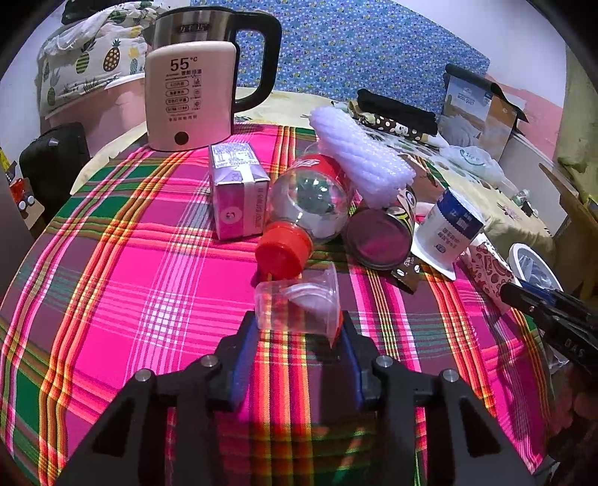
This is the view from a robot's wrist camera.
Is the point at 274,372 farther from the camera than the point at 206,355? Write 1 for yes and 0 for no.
1

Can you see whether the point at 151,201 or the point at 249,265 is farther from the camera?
It's the point at 151,201.

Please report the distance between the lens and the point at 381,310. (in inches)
The depth is 5.8 in.

